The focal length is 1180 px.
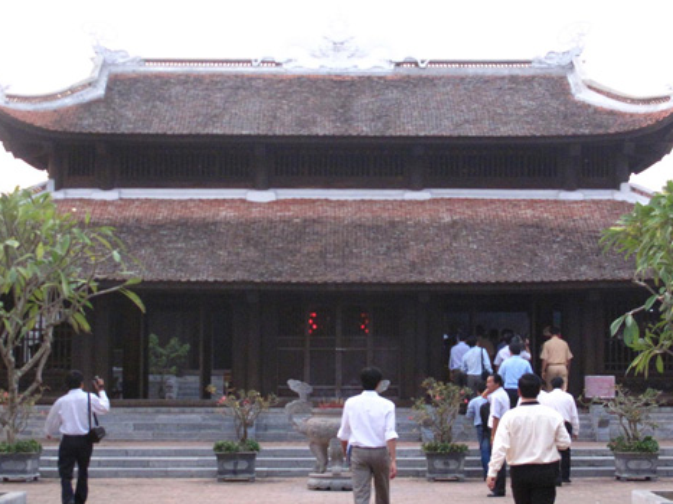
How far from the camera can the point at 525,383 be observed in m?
9.02

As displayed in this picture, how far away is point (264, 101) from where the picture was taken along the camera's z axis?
25253mm

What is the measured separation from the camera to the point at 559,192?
78.8 ft

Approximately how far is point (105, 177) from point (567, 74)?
10351 mm

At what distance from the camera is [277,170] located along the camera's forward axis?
80.4ft

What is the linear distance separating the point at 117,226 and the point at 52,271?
35.6ft

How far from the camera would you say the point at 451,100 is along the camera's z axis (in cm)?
2537

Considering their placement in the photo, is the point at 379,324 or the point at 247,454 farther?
the point at 379,324

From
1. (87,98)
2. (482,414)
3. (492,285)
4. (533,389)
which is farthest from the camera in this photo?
(87,98)

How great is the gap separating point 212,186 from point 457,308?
18.3ft

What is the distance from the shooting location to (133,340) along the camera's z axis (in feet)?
77.1

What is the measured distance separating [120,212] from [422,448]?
32.1ft

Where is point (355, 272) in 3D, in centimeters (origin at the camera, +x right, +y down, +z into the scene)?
(34, 38, 2149)

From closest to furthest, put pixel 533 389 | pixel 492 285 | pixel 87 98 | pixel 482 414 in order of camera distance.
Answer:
pixel 533 389 < pixel 482 414 < pixel 492 285 < pixel 87 98

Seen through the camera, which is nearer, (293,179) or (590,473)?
(590,473)

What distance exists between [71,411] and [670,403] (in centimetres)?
1382

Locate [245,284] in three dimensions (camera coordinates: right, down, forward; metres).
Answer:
(-1.63, 0.58, 21.31)

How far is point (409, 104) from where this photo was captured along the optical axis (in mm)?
25130

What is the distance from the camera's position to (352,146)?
2418 centimetres

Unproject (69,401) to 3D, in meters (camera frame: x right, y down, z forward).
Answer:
(-2.64, 1.48, 11.87)

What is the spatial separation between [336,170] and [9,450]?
10740 mm

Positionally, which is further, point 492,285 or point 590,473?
point 492,285

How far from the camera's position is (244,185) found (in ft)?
79.9
